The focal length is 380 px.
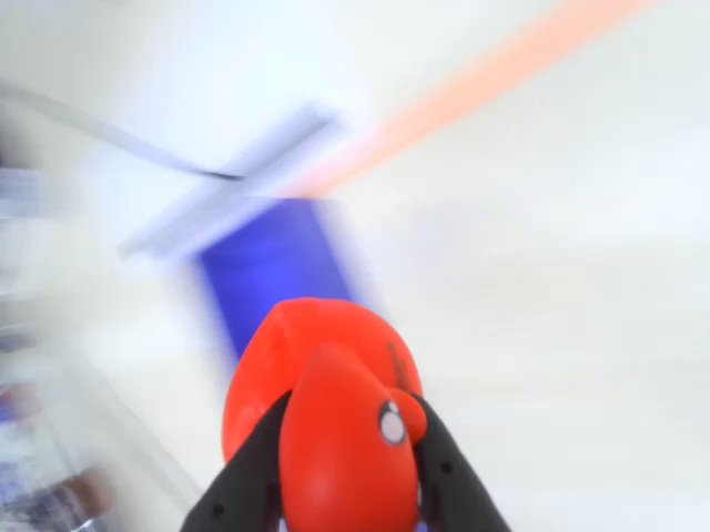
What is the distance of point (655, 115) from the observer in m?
0.164

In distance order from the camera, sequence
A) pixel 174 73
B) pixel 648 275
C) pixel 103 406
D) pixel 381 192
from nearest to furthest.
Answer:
pixel 648 275 < pixel 381 192 < pixel 174 73 < pixel 103 406

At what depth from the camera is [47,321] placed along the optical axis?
22.97 inches

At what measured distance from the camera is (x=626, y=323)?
176 mm

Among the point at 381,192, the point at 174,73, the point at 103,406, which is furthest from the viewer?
the point at 103,406

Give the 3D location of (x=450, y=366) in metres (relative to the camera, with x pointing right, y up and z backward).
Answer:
(0.075, -0.045, -0.228)

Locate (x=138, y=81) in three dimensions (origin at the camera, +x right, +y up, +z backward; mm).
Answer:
(-179, 202, -372)

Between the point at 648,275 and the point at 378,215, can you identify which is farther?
the point at 378,215

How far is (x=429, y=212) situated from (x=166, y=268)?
28.5 centimetres

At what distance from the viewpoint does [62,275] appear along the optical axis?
531mm

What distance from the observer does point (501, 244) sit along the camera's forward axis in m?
0.205

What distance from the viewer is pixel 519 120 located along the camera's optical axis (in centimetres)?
19.7

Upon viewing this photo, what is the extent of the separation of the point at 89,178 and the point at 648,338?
52.9cm

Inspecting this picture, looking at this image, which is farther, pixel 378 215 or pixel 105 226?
pixel 105 226

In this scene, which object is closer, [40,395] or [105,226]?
[105,226]

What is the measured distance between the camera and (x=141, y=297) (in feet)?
1.426

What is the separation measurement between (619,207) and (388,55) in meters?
0.151

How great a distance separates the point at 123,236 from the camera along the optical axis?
440 mm

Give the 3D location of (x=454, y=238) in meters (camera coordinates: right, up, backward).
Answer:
(0.074, 0.030, -0.220)

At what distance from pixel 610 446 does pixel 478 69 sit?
0.657 feet

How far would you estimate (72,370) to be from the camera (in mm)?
563

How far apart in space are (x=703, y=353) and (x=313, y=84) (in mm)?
259

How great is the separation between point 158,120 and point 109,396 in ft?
1.153
